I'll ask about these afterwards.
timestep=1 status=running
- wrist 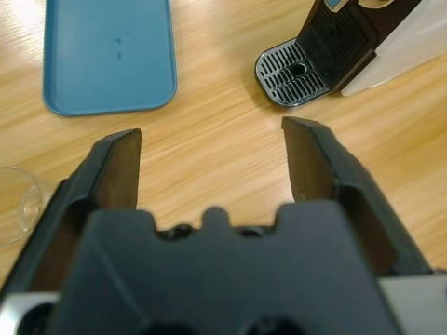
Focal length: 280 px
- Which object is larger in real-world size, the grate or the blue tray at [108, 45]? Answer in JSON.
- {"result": "blue tray"}
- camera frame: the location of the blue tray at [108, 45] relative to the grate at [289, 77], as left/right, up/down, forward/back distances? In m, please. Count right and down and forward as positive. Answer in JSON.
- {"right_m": -0.235, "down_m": -0.051, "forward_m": 0.028}
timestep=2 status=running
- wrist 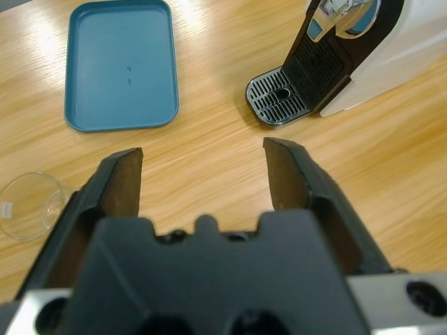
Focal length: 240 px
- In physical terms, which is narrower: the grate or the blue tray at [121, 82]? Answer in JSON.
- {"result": "grate"}
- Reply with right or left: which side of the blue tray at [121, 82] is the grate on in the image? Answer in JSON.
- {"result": "right"}
